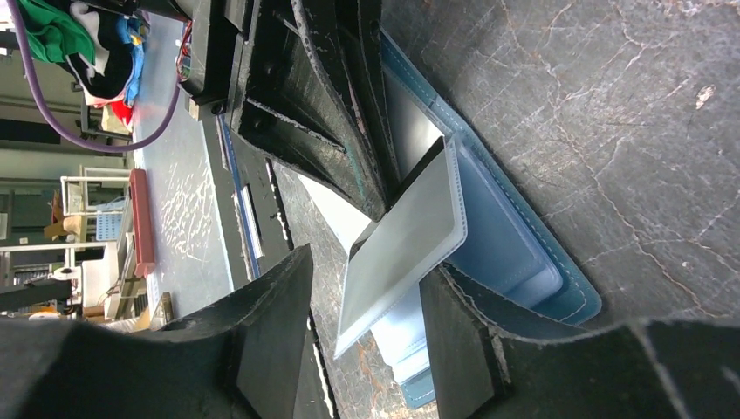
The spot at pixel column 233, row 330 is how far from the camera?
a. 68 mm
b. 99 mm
a.
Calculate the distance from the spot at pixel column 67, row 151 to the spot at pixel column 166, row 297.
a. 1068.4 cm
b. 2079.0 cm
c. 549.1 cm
c.
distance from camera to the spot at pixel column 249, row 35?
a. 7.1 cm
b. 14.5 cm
b.
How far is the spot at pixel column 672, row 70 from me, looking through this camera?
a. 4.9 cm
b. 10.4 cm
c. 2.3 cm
b.
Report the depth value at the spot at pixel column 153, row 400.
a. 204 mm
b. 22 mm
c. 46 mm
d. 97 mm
c.
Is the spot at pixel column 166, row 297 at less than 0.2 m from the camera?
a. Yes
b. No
b.
